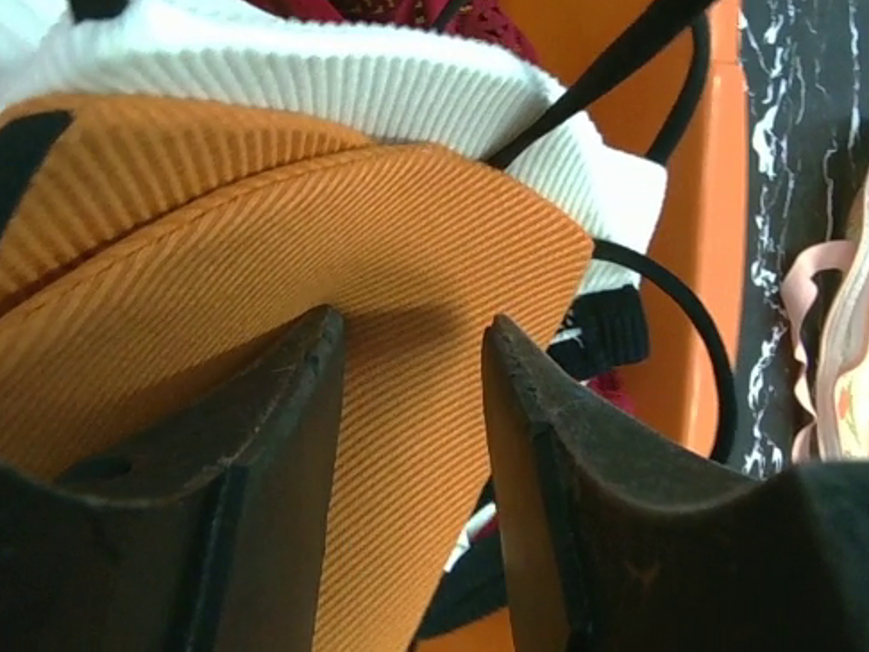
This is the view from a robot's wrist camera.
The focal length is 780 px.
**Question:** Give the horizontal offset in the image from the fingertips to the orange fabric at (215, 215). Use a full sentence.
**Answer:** To be in line with the orange fabric at (215, 215), the fingertips should slide 2.5 centimeters to the left.

